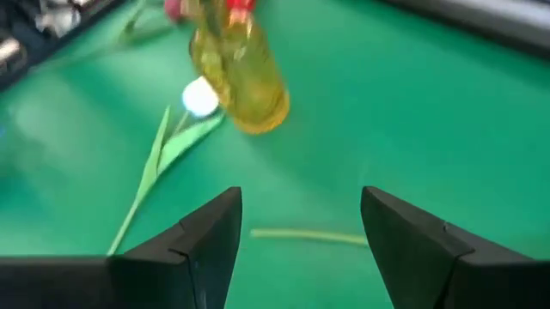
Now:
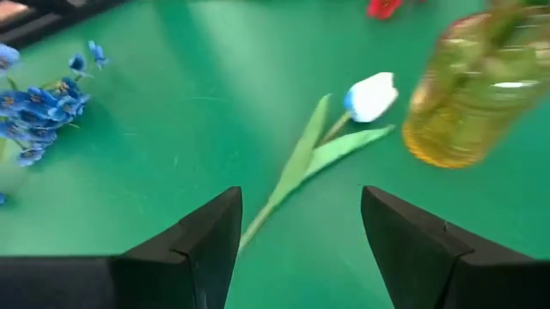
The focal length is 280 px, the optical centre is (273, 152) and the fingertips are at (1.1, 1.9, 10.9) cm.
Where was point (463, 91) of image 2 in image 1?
[230, 71]
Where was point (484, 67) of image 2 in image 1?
[223, 49]
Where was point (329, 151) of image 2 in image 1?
[175, 146]
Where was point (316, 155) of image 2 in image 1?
[164, 152]
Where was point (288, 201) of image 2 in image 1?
[153, 194]
